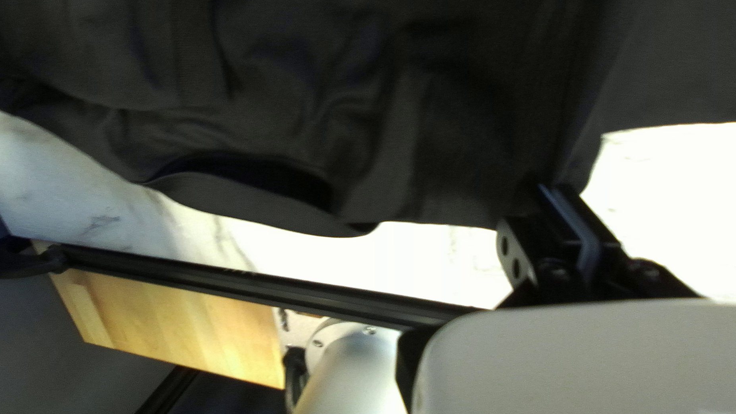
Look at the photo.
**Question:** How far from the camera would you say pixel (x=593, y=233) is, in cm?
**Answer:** Close to 11.8 cm.

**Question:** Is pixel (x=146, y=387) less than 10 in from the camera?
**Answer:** no

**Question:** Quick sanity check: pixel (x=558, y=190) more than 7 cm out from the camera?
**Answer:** yes

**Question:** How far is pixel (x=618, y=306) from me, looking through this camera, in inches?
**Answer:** Pixel (x=618, y=306) sits about 3.0 in away.

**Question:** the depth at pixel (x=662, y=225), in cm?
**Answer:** Approximately 24.5 cm.

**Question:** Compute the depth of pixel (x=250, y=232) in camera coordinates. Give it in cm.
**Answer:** It's about 34.4 cm away.

